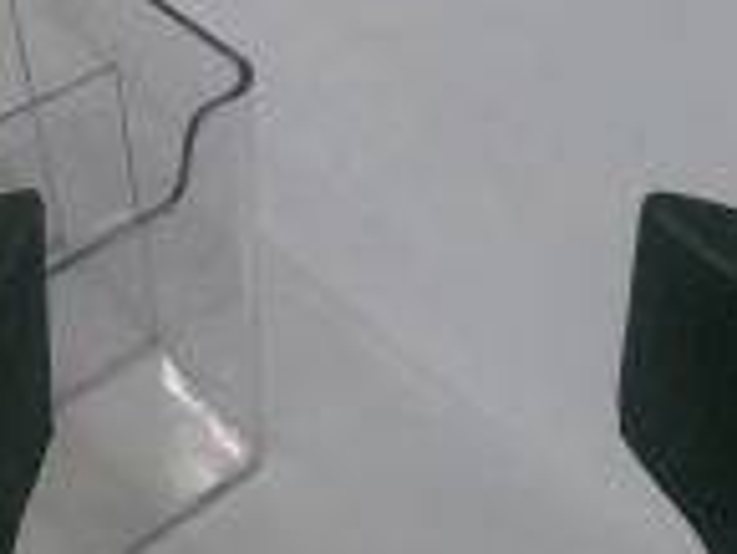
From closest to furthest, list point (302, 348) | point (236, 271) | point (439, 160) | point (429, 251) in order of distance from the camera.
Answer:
point (236, 271), point (302, 348), point (429, 251), point (439, 160)

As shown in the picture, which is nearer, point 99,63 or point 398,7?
point 99,63

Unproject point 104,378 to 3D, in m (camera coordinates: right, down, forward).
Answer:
(-0.043, 0.017, 0.178)

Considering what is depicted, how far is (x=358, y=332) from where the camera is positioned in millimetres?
264

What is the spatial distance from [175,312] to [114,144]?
0.142 feet

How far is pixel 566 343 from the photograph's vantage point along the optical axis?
0.265m

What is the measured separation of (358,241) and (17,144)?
111mm

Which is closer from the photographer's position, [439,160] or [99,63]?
[99,63]

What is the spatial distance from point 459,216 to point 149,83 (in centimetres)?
12.1

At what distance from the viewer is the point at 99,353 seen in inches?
6.77

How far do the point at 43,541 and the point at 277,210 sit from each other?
0.388 ft

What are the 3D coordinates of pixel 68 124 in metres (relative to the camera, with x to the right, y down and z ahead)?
(-0.055, -0.028, 0.197)

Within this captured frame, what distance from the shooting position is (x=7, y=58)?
0.725ft

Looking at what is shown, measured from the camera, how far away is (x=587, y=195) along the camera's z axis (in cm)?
30.0

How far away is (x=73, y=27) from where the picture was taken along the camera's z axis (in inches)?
7.93

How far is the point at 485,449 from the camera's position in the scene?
0.801ft

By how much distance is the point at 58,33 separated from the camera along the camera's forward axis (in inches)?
8.15

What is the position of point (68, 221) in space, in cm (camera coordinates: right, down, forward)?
(-5.8, -1.1, 20.8)

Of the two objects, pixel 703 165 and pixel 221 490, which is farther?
pixel 703 165

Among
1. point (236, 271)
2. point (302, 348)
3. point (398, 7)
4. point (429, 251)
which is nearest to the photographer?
point (236, 271)

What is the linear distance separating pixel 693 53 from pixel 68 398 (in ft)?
0.793

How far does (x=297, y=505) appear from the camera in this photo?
23.1 cm

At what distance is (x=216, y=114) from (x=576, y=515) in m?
0.121
